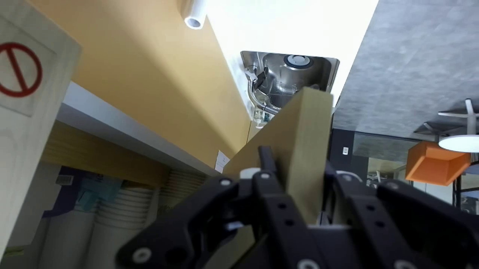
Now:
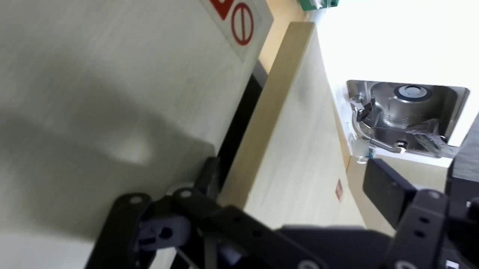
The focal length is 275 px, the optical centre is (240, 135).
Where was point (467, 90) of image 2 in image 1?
[338, 61]
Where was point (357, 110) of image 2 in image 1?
[252, 80]
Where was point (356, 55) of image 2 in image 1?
[246, 26]
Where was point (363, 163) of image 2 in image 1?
[261, 127]
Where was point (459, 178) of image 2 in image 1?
[337, 128]
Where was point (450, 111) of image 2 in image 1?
[327, 78]
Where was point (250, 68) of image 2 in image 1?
[48, 118]
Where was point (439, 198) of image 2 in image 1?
on the gripper
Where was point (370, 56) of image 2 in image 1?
[259, 28]
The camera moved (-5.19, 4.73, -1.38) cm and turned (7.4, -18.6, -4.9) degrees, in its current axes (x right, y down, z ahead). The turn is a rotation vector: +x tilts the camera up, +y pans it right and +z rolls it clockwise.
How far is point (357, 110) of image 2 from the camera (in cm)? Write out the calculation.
Match in image 1: (252, 80)
Lens distortion: small
With the camera's turn undone = (252, 80) rotated by (-7.4, 18.6, 4.9) degrees = (349, 119)
Shift in y = 119 - 110 = 9 px, too small to triangulate
Depth by eye ≈ 144.4 cm
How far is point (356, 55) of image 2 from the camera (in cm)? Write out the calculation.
Match in image 1: (246, 26)
Lens distortion: small
With the camera's turn undone = (246, 26) rotated by (-7.4, 18.6, 4.9) degrees = (345, 65)
Shift in x = 345 - 356 = -11 px
Pixels from centre = 345 - 240 = 105 px
Depth = (focal length * move right - pixels from centre * move ahead) / shift = (275 * (-5.19) - 105 * (-1.38)) / (-11) = (-1427.25 - (-144.9)) / (-11) = -1282.35 / (-11) = 116.6 cm
